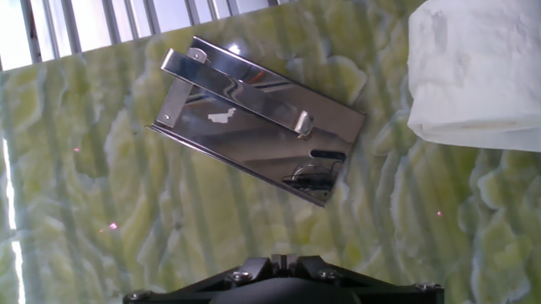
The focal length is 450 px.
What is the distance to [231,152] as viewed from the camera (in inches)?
16.82

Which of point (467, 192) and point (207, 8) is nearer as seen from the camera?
point (467, 192)

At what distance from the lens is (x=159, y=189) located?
433 mm

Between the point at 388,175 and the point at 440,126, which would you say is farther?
the point at 388,175

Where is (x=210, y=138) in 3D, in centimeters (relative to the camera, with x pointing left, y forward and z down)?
(5.6, 42.9, -1.3)

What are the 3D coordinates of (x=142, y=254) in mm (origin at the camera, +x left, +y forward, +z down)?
(117, 428, 94)

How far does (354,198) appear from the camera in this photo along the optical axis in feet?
1.380

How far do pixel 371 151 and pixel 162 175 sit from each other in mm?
198

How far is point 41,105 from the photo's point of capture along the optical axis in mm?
449

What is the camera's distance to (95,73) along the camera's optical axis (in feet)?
1.474

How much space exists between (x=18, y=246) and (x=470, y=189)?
422 mm

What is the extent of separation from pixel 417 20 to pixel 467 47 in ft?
0.185

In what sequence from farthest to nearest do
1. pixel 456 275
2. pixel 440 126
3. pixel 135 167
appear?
pixel 135 167, pixel 456 275, pixel 440 126

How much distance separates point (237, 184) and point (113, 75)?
0.162 m

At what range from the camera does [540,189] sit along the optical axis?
41.0cm

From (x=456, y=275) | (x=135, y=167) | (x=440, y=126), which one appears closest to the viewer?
(x=440, y=126)

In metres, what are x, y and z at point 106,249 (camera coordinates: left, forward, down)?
(0.151, 0.430, 0.090)

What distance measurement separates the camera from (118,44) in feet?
1.480

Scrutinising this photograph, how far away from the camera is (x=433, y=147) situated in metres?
0.420

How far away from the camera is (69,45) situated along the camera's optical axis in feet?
1.493

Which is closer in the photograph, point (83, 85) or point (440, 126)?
point (440, 126)

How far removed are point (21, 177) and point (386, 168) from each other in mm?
344

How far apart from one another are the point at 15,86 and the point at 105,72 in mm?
89
